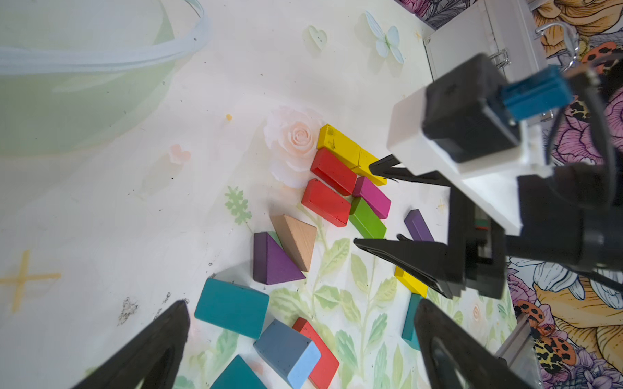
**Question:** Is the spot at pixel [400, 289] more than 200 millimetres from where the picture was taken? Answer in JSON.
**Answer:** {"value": true}

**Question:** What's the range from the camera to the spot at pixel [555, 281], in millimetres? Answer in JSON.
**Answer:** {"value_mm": 584}

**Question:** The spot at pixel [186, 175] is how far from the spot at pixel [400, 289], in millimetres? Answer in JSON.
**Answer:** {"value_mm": 314}

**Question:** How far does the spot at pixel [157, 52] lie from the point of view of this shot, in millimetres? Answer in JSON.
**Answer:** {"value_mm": 198}

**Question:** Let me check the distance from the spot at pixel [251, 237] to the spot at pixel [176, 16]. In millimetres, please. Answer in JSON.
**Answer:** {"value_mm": 214}

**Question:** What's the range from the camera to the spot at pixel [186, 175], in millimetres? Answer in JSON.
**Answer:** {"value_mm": 198}

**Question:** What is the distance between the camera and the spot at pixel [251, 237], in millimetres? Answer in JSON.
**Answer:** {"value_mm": 225}

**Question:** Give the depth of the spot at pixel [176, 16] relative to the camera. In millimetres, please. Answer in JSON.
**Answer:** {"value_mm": 213}

